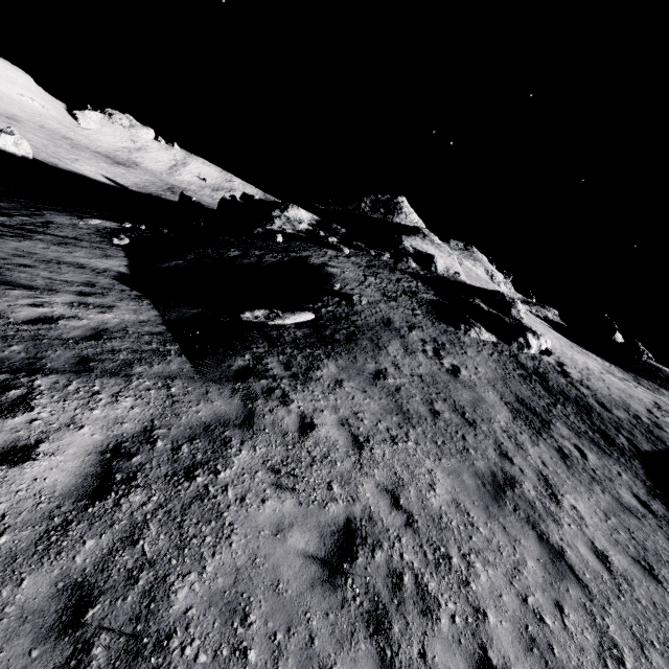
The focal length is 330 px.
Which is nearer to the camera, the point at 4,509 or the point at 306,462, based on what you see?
the point at 4,509

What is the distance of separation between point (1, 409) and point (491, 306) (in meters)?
25.9

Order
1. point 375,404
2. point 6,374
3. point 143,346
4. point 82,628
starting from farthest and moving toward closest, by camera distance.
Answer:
point 375,404 → point 143,346 → point 6,374 → point 82,628

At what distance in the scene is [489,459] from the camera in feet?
25.5

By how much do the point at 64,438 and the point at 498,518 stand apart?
6.95m

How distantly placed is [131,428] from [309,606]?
3.41m

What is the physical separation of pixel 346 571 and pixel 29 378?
17.0ft

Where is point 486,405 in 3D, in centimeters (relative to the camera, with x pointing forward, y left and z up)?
(1073, -488, -226)

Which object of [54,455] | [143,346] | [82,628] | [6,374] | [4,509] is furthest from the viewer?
[143,346]

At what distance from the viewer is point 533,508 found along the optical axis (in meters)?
6.64

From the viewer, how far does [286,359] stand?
29.3ft

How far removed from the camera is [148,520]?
382 centimetres

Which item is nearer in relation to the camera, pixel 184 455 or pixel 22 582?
pixel 22 582

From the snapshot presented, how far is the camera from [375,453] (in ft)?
21.3

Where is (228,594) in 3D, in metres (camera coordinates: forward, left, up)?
(3.39, 1.08, -2.64)

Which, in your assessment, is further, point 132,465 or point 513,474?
point 513,474

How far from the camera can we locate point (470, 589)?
446 centimetres

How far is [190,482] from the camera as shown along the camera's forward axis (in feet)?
14.5

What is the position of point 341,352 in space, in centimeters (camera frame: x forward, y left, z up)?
(1072, -22, -59)

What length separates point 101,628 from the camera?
113 inches

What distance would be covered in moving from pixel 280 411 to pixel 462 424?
5.12 meters

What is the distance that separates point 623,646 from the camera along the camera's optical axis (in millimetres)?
4520

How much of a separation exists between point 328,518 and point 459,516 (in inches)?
98.5
